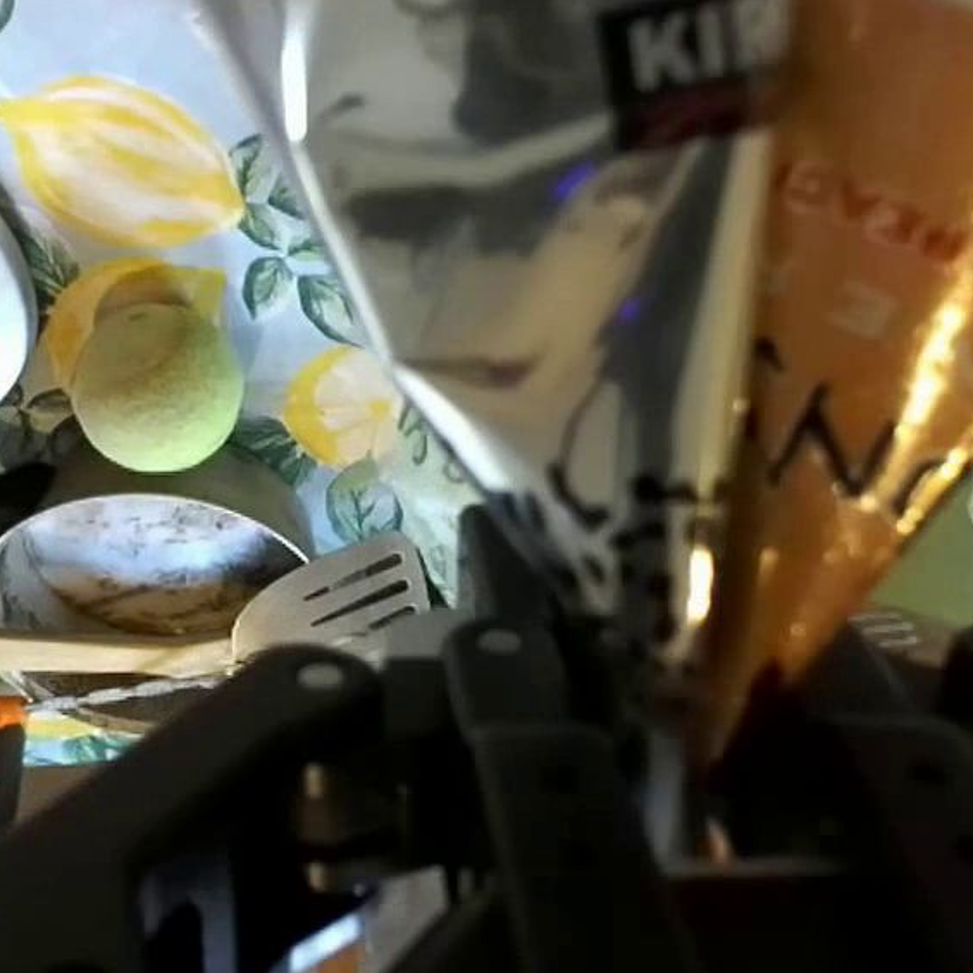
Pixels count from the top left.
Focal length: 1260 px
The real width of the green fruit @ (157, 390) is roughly 6.4 centimeters.
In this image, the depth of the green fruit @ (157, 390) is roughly 47.3 centimeters.
